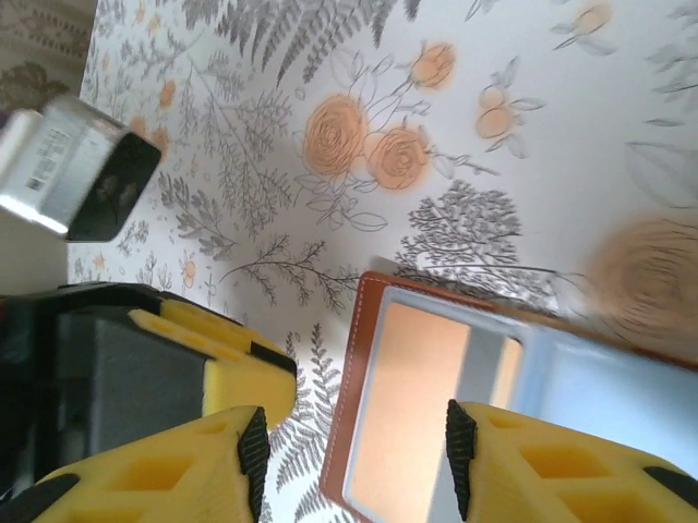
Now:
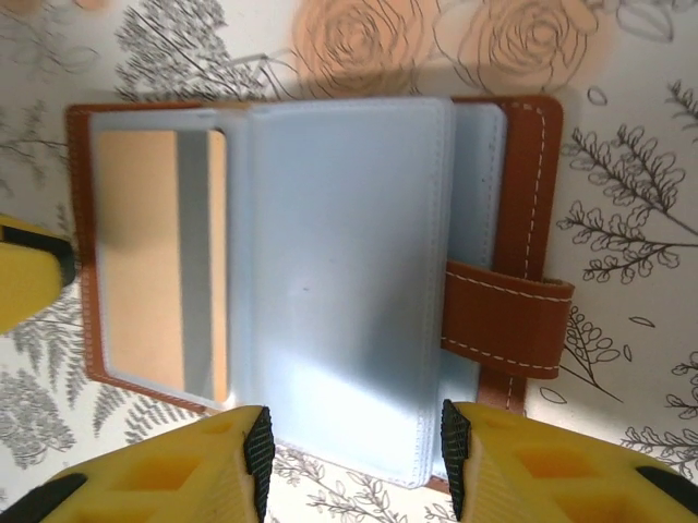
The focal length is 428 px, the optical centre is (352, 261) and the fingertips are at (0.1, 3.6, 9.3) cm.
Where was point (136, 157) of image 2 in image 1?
[422, 331]
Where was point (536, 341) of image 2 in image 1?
out of view
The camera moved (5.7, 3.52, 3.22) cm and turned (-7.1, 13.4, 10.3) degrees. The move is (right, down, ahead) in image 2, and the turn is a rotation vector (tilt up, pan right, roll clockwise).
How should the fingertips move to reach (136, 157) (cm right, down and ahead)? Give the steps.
In image 1: (422, 331)
Lens distortion: small
With the camera's turn undone = (422, 331) rotated by (7.1, -13.4, -10.3) degrees = (328, 272)
Parallax in x = 328 − 136 = 192 px
Pixels from centre = 328 − 352 = -24 px
Depth = (focal length × move right − pixels from centre × move ahead) / parallax = (428 × 5.7 − (-24) × 3.22) / 192 = (2439.6 − (-77.28)) / 192 = 2516.88 / 192 = 13.1 cm
Right of the camera = (x − centre x) × depth / focal length = (136 − 352) × 13.1 / 428 = -6.6 cm
Down from the camera = (y − centre y) × depth / focal length = (157 − 261) × 13.1 / 428 = -3.2 cm
From the fingertips = (right, down, depth) − fingertips = (-6.6, -3.2, 13.1) − (0.1, 3.6, 9.3) = (-6.7, -6.8, 3.8) cm
Between the fingers? no
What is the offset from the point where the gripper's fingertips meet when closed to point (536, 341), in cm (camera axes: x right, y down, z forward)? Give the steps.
In image 1: out of view, so can't triangulate
Depth by eye ≈ 9.3 cm
Right of the camera = (x − centre x) × depth / focal length = (536 − 352) × 9.3 / 428 = 4.0 cm
Down from the camera = (y − centre y) × depth / focal length = (341 − 261) × 9.3 / 428 = 1.7 cm
From the fingertips = (right, down, depth) − fingertips = (4.0, 1.7, 9.3) − (0.1, 3.6, 9.3) = (3.9, -1.9, 0.0) cm
Between the fingers? maybe
